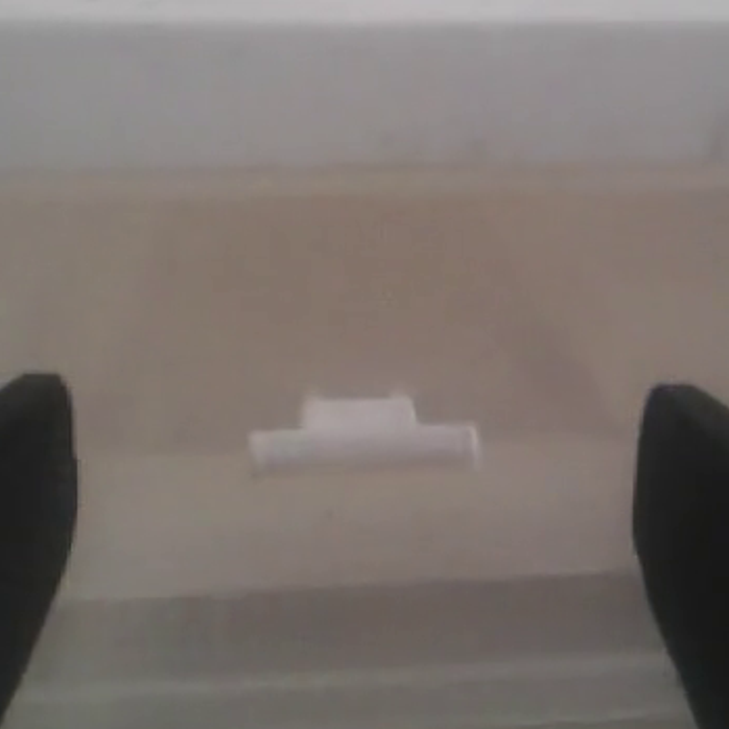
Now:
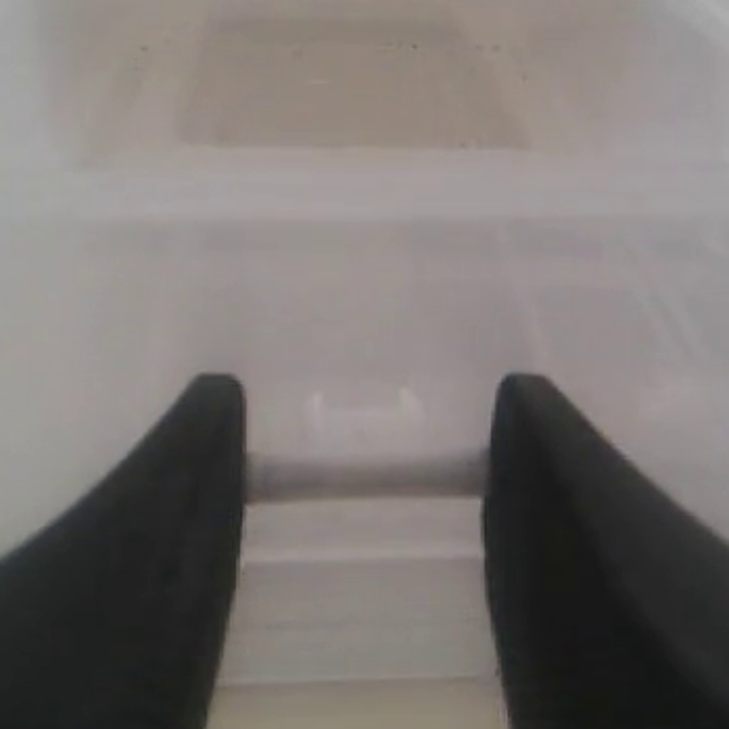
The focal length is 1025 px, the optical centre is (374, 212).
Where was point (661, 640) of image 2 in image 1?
on the gripper
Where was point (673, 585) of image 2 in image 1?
on the gripper
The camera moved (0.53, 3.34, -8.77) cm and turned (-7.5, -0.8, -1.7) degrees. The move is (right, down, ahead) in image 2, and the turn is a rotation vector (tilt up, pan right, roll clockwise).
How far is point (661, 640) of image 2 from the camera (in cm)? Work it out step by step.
Match in image 1: it moves with the camera, so can't triangulate
Estimated depth ≈ 6.3 cm
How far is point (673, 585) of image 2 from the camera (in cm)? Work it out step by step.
Match in image 1: it moves with the camera, so can't triangulate
Estimated depth ≈ 7.5 cm
